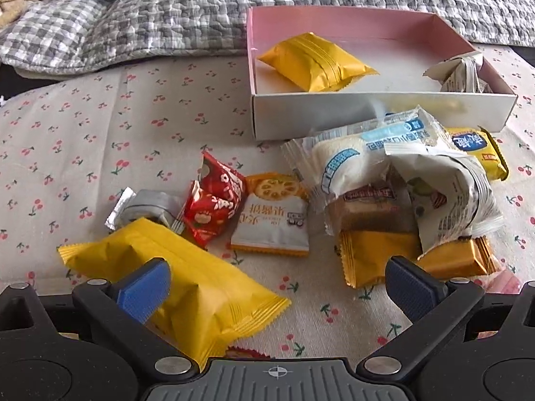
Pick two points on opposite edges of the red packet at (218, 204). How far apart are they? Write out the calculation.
Physical size ≈ 3.3 cm
Edges: (190, 194), (236, 212)
Size in the image = sqrt((236 - 190)^2 + (212 - 194)^2) = 49 px
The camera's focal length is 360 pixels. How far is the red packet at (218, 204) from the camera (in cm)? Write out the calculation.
Distance from the camera = focal length * physical size / size in the image = 360 * 3.3 / 49 = 24.2 cm
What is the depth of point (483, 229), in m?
0.21
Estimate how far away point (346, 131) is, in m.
0.23
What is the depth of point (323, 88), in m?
0.31
